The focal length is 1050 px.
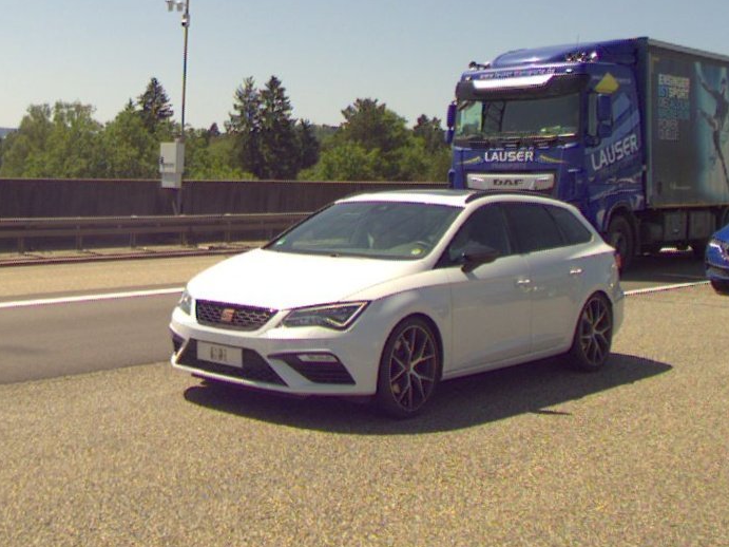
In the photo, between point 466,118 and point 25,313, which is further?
point 466,118

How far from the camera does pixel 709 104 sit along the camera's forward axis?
70.1ft

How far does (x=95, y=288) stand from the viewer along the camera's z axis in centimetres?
1366

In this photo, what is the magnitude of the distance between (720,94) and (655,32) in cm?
280

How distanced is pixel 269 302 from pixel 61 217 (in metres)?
12.3

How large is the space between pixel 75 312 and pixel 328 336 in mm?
5501

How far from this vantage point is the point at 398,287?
6.91 meters

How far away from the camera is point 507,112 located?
65.5ft

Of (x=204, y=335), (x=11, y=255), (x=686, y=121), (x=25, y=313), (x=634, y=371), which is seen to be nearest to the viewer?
(x=204, y=335)

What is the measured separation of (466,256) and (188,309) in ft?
6.30

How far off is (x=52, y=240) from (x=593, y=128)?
32.0 ft

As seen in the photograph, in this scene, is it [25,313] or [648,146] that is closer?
[25,313]

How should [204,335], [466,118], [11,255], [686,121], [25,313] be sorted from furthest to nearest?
[686,121], [466,118], [11,255], [25,313], [204,335]

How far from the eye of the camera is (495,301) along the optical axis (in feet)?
25.5

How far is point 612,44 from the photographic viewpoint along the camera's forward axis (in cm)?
1881

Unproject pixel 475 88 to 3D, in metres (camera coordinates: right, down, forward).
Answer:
(1.87, -3.11, 19.01)

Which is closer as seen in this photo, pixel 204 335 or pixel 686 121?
pixel 204 335

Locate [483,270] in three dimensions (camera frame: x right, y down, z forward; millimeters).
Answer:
(785, -25, 7659)

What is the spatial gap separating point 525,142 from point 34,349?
11415 millimetres

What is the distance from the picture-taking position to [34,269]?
639 inches

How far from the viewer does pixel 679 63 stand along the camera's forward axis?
20.3 metres

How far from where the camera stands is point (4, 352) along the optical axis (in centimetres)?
856

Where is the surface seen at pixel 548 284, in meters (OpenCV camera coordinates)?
(1.32, 0.06, 8.40)
